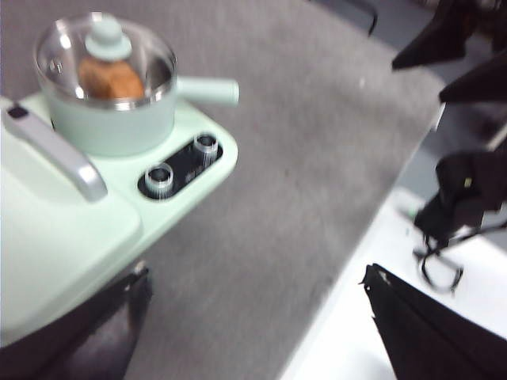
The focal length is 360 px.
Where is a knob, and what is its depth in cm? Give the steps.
Position in the image: (159, 177)
Edge pixels: (156, 165), (164, 198)
Span in pixels = sqrt((164 - 156)**2 + (198 - 165)**2) = 34 px
Actual span ~ 4.2 cm
Distance = focal length * actual span / span in pixels = 360 * 4.2 / 34 = 44.5 cm
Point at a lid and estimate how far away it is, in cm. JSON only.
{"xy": [106, 39], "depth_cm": 39.1}
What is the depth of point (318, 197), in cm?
56.7
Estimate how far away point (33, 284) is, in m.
0.318
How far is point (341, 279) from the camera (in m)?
0.493
